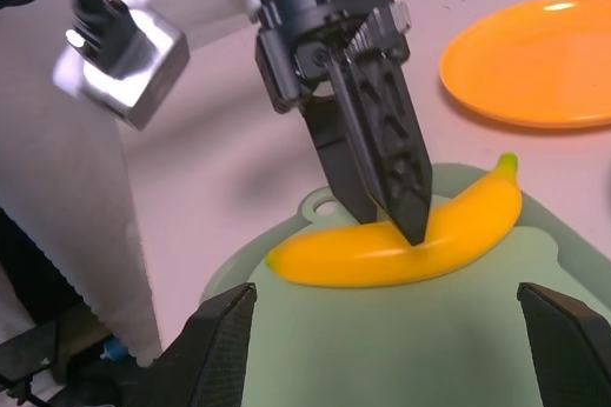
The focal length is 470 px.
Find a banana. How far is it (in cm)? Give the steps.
Position in the image: (366, 254)
Endpoints: (298, 283), (522, 196)
Apparent span = √((522 − 298)² + (283 − 196)²) = 240 px
Physical span ≈ 13.5 cm
Depth = focal length × physical span ÷ apparent span = 470 × 13.5 ÷ 240 = 26.4 cm
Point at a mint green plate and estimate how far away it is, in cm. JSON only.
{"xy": [397, 389], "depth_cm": 21.1}
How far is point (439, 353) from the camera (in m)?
0.218
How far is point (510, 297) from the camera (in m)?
0.229
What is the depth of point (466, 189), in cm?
26.5
